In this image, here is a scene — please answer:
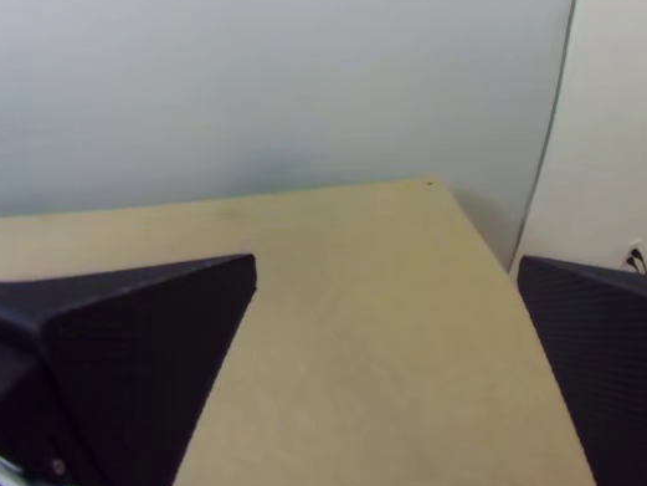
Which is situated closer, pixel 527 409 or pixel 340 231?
pixel 527 409

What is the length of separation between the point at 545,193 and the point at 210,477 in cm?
82.8

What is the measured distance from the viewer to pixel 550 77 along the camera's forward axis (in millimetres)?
643

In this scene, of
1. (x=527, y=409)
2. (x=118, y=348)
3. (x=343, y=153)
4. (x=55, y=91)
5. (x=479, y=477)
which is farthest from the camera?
(x=343, y=153)

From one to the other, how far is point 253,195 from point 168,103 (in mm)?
181

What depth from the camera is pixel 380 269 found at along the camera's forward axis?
0.496 meters

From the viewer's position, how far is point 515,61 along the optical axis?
61.1 cm

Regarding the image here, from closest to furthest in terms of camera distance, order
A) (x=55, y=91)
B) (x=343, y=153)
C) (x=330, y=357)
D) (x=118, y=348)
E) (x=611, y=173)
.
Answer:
(x=118, y=348)
(x=330, y=357)
(x=55, y=91)
(x=343, y=153)
(x=611, y=173)

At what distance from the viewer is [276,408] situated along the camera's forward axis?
0.369 metres

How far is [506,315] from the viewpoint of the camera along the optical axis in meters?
0.432

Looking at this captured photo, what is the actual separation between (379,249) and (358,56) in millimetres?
274

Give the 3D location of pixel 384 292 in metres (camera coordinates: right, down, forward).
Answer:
(0.066, 0.056, 0.469)

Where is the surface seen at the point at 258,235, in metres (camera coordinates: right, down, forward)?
(-0.083, -0.008, 0.547)

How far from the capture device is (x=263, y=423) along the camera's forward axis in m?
0.358

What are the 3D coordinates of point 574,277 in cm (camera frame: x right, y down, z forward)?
(5.0, 0.9, 7.6)

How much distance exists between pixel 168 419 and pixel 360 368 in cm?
34.1

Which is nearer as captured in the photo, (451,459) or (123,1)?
(451,459)

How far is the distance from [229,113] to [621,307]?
1.930ft

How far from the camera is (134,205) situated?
2.112ft

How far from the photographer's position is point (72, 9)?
0.435 meters

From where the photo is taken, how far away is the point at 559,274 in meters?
0.082

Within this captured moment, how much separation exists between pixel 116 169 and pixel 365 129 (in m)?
0.399

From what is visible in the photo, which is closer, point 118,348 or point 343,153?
point 118,348
